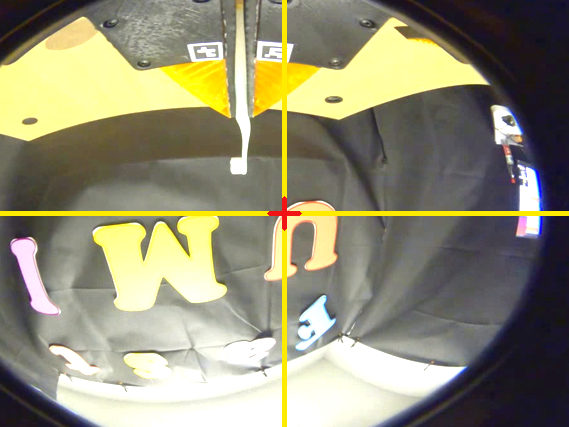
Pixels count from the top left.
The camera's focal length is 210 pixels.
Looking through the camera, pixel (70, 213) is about 12 inches away.
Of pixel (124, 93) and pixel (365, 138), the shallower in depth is pixel (124, 93).
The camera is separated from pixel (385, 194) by 35 inches.
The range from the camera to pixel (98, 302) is 15 inches.
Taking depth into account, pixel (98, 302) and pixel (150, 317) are 7 inches apart.
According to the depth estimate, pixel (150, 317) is 19 inches from the camera.
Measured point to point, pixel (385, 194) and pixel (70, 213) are 47 inches apart.
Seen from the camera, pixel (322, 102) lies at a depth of 22 inches.
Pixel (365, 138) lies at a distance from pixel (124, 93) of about 36 inches.
